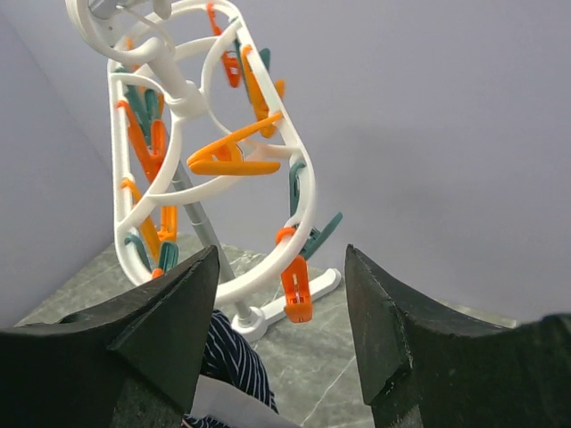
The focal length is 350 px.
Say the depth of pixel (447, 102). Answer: Roughly 39.4 centimeters.
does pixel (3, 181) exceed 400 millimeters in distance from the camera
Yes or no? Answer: Yes.
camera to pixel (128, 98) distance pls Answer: I'd estimate 27.9 centimeters.
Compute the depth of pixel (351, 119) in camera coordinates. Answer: Somewhere near 47.4 centimeters.
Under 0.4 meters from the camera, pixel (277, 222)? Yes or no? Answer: No.
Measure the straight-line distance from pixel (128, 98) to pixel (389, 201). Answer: Approximately 37.9 centimeters.
